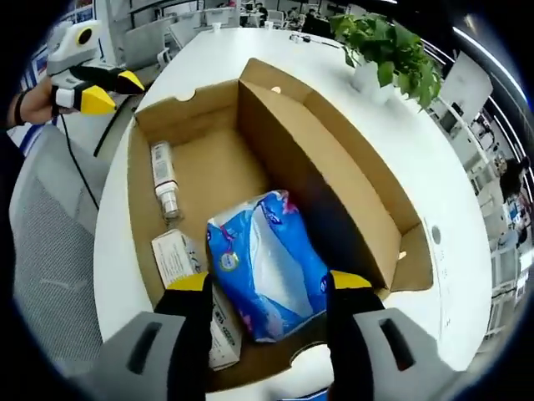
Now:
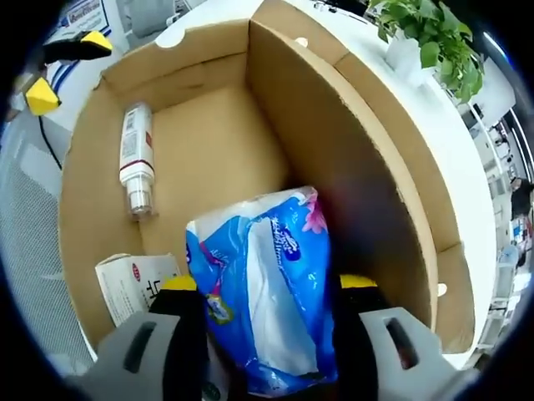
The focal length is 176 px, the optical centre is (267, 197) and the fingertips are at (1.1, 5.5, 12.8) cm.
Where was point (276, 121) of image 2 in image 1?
[259, 151]
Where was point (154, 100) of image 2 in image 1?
[173, 138]
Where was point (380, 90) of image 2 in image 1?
[338, 118]
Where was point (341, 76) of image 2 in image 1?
[307, 110]
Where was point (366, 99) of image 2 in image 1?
[327, 126]
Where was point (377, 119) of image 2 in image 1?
[336, 142]
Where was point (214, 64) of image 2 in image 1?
[214, 113]
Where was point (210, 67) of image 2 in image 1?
[212, 114]
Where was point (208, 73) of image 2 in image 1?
[210, 118]
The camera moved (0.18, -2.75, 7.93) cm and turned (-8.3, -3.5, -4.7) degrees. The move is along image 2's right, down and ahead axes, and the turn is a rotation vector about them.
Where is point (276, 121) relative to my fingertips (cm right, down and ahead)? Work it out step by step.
Match in image 1: (259, 151)
Lens distortion: small
Without the rotation = (259, 151) rotated by (8.3, 3.5, 4.7) degrees = (275, 122)
Shift in x = 275 - 276 = -1 px, too small to triangulate
Estimated depth ≈ 14.4 cm
Right of the camera ≈ 0.8 cm
Down from the camera ≈ -6.6 cm
Offset = (right, down, depth) - fingertips = (0.8, -6.6, 14.4) - (1.1, 5.5, 12.8) = (-0.3, -12.1, 1.6) cm
Between the fingers? no
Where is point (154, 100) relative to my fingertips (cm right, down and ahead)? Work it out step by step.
Match in image 1: (173, 138)
Lens distortion: too large to triangulate
Estimated depth ≈ 14.1 cm
Right of the camera ≈ -12.3 cm
Down from the camera ≈ -10.5 cm
Offset = (right, down, depth) - fingertips = (-12.3, -10.5, 14.1) - (1.1, 5.5, 12.8) = (-13.4, -16.0, 1.3) cm
Between the fingers? no
